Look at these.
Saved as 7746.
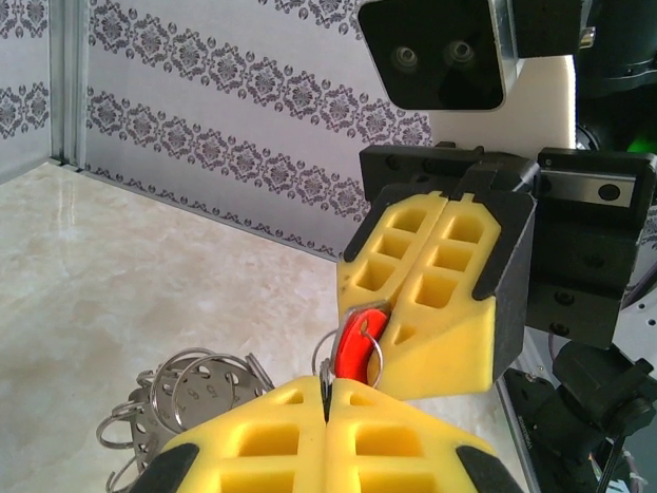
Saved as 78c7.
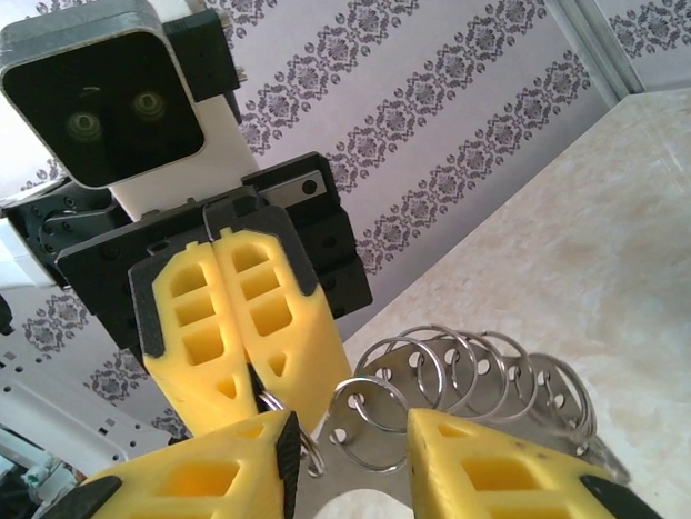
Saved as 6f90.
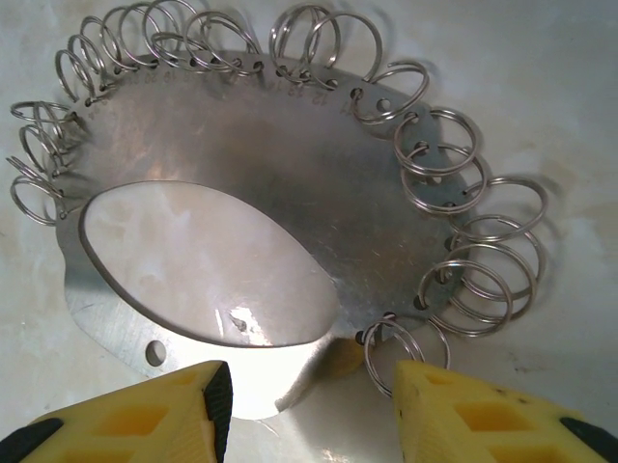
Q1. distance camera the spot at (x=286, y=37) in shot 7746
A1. ~592 mm

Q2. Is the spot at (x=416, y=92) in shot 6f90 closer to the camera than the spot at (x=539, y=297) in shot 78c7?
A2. yes

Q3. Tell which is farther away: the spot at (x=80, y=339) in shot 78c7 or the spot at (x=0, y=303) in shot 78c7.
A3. the spot at (x=80, y=339) in shot 78c7

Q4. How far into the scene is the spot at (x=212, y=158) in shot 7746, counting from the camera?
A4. ~692 mm

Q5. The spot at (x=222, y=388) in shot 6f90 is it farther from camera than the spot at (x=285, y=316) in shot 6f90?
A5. no

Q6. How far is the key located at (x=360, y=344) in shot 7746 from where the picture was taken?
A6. ~108 mm

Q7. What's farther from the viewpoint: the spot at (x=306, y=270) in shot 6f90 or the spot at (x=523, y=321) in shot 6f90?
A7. the spot at (x=306, y=270) in shot 6f90

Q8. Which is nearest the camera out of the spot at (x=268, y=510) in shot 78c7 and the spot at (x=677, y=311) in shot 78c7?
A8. the spot at (x=268, y=510) in shot 78c7

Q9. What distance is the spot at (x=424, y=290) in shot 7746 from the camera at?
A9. ~121 mm

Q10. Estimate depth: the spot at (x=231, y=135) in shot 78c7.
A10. ~156 mm

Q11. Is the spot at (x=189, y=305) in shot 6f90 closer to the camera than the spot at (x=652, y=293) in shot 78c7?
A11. yes

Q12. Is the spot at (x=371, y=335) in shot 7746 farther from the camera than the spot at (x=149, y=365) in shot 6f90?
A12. no

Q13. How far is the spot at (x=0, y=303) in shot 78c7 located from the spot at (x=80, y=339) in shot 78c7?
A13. ~361 mm

